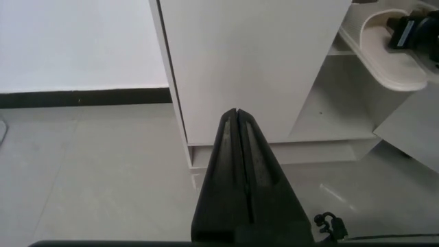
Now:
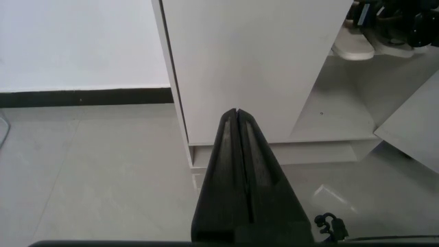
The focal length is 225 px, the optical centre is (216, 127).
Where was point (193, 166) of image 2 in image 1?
[192, 166]
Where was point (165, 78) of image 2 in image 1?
[163, 79]
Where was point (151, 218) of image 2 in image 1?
[151, 219]
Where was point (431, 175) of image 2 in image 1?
[430, 174]
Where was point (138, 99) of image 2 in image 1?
[136, 100]
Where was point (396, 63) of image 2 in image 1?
hidden
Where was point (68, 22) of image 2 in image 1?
[66, 22]
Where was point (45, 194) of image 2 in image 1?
[44, 195]
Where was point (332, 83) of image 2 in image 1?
[331, 82]
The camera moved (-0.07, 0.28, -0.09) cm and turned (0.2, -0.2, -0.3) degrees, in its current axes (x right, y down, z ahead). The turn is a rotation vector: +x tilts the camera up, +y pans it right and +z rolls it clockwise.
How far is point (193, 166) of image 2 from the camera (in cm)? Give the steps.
Same point in image 1: (192, 166)
Lens distortion: small
Without the rotation = (192, 166) rotated by (-0.2, 0.2, 0.3) degrees = (193, 167)
Parallax in y = 167 - 166 = 1 px, too small to triangulate
Estimated depth ≈ 69.1 cm
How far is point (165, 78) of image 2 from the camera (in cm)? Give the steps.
Same point in image 1: (163, 79)
Lens distortion: small
Without the rotation = (163, 79) rotated by (-0.2, 0.2, 0.3) degrees = (164, 80)
Parallax in y = 80 - 78 = 2 px, too small to triangulate
Estimated depth ≈ 76.7 cm
